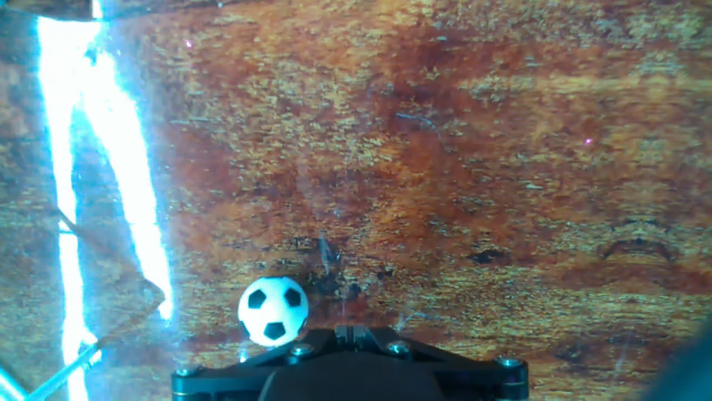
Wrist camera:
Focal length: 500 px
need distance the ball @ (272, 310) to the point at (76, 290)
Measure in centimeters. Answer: 12.4 cm
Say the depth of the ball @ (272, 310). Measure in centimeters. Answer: 24.2 cm
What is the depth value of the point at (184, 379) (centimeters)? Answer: 11.0 cm
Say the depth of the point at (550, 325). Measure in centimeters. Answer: 27.0 cm
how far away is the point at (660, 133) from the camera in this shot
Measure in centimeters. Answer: 24.7 cm
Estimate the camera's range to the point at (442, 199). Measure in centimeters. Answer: 26.0 cm
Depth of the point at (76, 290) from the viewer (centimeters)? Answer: 28.4 cm
